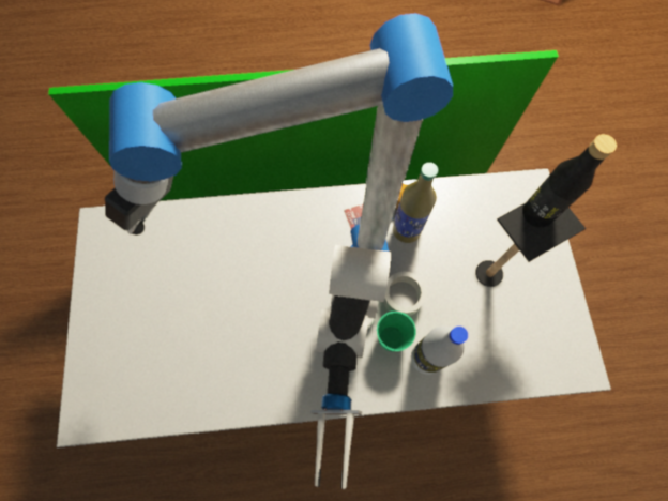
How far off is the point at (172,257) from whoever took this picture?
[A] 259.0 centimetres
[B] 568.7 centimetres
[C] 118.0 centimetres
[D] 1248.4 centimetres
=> [C]
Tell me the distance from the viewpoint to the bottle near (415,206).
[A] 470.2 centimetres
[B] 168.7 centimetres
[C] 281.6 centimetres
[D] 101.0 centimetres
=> [D]
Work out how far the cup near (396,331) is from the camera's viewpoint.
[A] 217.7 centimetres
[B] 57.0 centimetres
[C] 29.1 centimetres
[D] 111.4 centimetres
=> [D]
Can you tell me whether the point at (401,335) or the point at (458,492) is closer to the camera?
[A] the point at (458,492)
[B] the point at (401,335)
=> [B]
